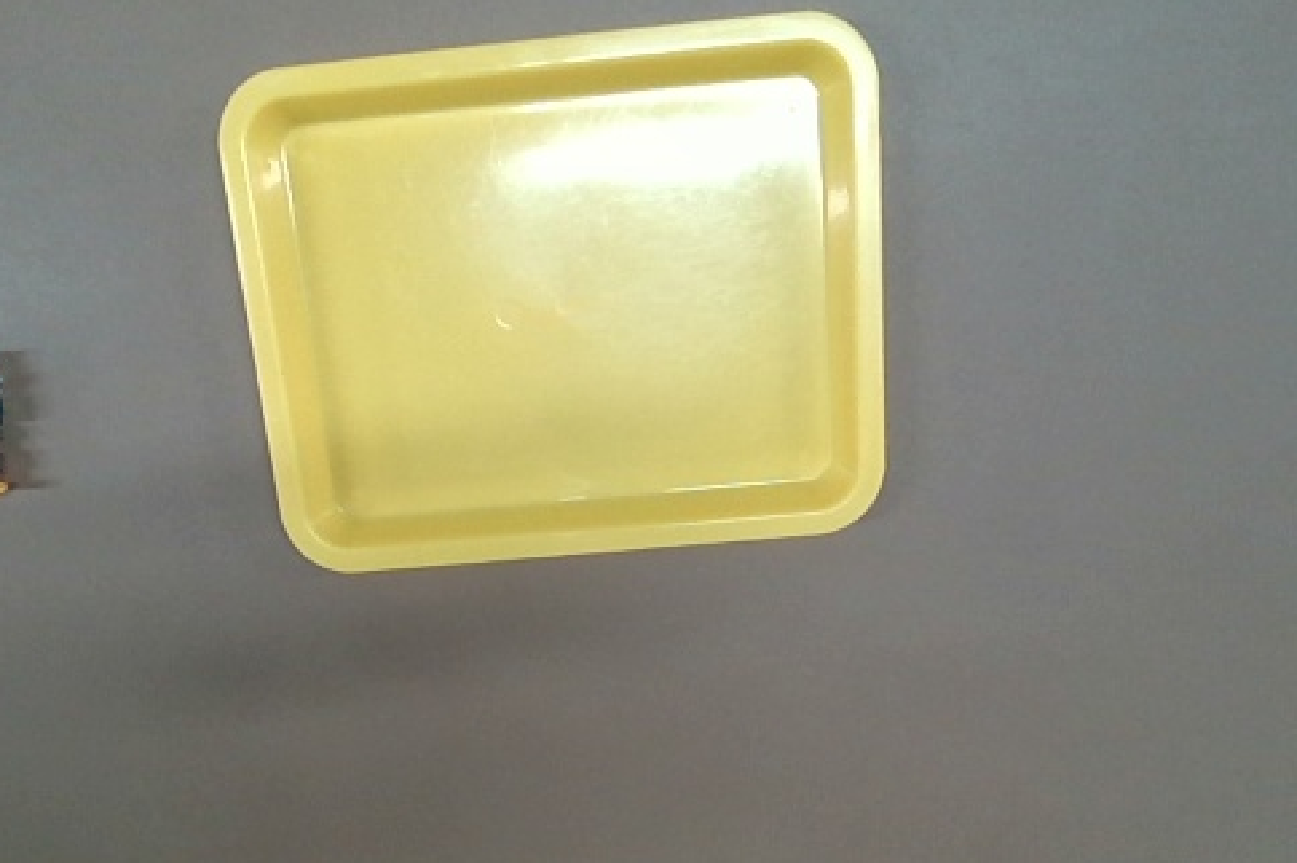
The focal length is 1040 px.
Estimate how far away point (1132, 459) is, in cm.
57.4
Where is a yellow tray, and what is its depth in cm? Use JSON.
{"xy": [564, 285], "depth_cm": 56.0}
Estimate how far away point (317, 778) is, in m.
0.65
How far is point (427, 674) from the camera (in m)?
0.63
